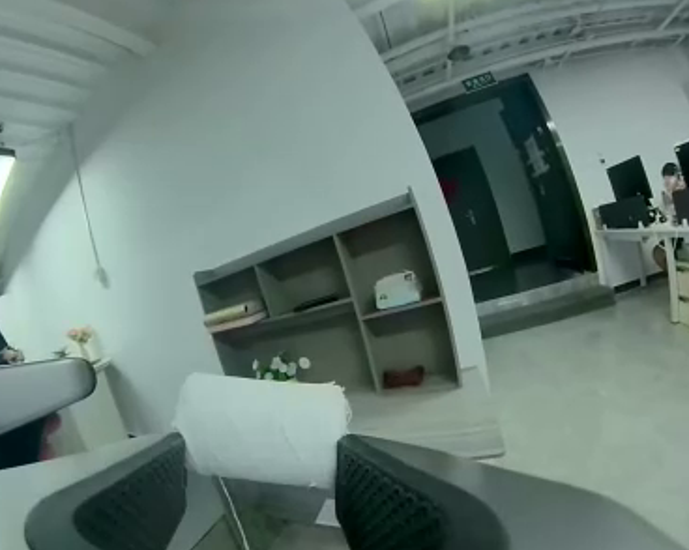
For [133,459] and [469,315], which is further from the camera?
[469,315]

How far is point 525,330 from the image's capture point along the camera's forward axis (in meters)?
2.80

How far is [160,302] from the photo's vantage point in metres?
1.23

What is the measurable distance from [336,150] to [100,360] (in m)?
1.96

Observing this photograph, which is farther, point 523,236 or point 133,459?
point 523,236

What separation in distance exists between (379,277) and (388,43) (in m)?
2.23

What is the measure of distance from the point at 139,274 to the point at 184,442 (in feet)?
5.12

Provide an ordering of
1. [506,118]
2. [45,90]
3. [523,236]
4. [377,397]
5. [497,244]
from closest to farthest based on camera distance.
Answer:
[377,397] → [45,90] → [506,118] → [523,236] → [497,244]

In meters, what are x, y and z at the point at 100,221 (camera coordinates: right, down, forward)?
(-1.461, -0.366, 1.300)

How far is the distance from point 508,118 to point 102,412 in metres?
4.97

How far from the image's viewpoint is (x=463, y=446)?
53.0 centimetres

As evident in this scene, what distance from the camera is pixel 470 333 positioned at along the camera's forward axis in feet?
2.94

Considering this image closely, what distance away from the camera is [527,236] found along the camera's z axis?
3701 mm

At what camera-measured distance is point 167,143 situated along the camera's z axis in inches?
43.69

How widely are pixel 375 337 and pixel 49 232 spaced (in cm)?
261.2

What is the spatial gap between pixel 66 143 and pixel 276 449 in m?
2.57

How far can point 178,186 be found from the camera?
1.12 metres

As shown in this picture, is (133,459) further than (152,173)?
No

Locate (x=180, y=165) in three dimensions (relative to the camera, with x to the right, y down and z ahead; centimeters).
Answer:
(-71.8, -52.1, 110.1)

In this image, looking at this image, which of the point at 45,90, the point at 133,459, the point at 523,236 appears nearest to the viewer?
the point at 133,459

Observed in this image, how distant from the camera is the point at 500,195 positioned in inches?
146.06

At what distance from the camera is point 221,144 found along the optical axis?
1.04m

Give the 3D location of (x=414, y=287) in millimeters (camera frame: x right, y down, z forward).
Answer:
(205, 34, 841)
